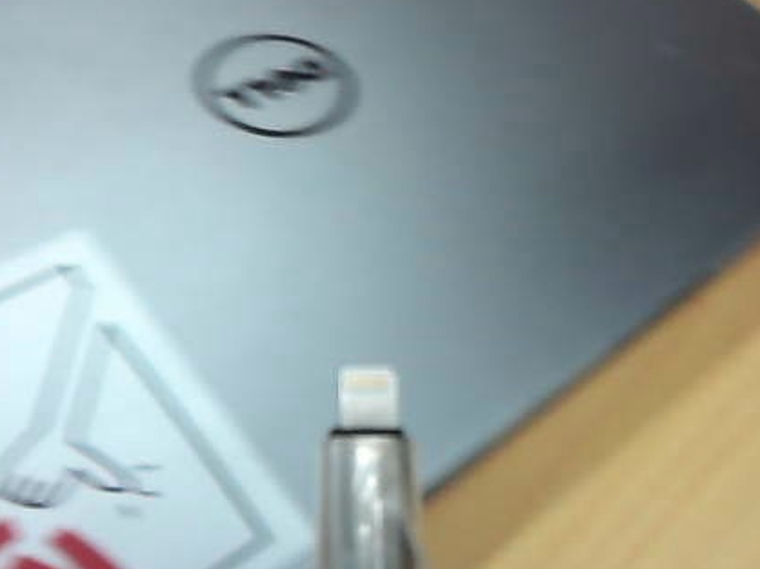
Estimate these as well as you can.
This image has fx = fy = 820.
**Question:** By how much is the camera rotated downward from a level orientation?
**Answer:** 53°

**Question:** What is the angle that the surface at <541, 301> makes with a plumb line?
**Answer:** 89°

